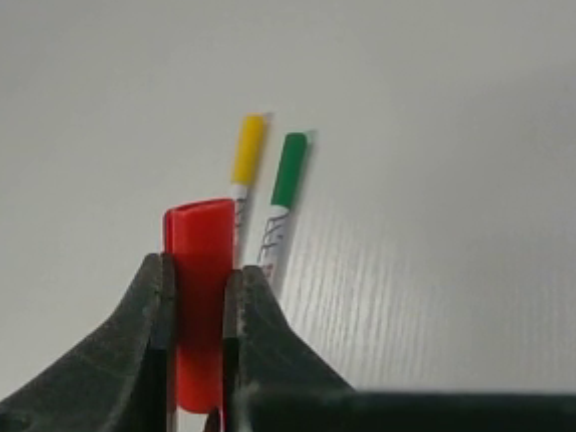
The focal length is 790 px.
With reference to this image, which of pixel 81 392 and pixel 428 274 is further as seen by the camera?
pixel 428 274

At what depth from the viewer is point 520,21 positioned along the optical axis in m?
0.385

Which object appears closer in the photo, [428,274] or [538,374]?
[538,374]

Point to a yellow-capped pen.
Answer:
(247, 153)

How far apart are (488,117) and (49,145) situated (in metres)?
0.319

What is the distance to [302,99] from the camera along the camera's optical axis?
443 mm

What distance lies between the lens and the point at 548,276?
0.336 metres

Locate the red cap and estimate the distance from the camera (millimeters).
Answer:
(197,240), 140 millimeters

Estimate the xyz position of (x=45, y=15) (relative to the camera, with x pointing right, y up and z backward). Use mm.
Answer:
(-196, 161, -619)

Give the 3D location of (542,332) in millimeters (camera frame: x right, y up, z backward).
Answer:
(104, -47, -329)

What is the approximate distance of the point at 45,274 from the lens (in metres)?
0.508

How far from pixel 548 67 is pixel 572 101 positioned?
0.073ft

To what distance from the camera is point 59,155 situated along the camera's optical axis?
0.545m

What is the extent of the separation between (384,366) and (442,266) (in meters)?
0.052

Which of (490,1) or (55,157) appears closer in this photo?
(490,1)

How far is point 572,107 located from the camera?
1.167ft

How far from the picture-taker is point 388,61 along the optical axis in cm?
42.0

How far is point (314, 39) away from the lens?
0.454 meters

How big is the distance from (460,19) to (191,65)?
0.179m
